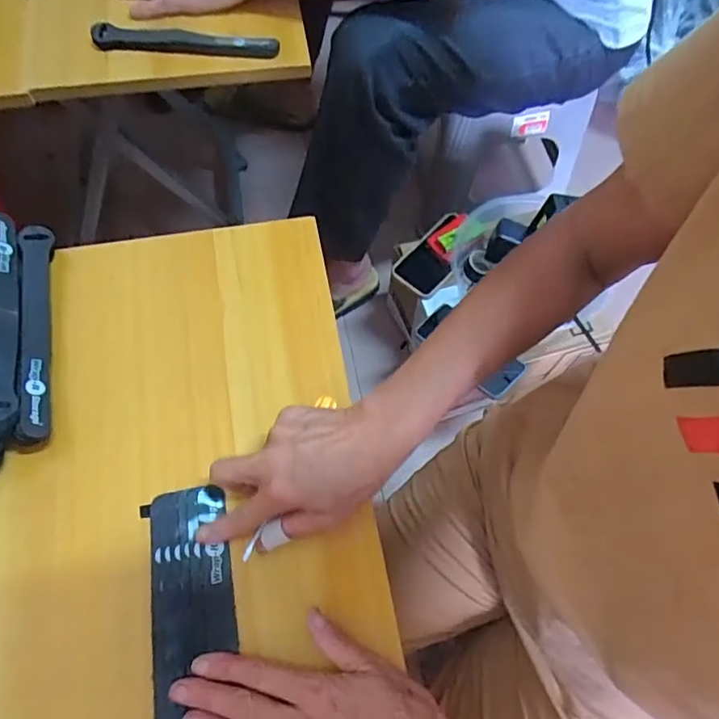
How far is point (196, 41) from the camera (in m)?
0.536
